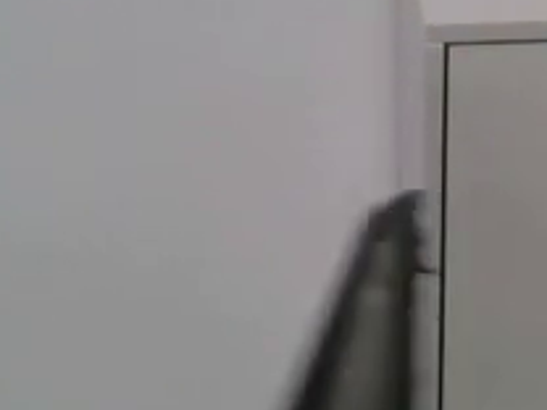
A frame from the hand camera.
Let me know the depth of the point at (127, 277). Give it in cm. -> Approximately 64.6 cm.
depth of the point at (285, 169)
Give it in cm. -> Approximately 59.0 cm.
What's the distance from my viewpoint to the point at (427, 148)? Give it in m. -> Approximately 0.334 m.
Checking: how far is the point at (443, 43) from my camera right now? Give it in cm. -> Approximately 30.9 cm.
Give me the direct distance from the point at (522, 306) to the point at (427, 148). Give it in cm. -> Approximately 9.8 cm.
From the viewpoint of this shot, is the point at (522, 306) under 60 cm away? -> Yes.
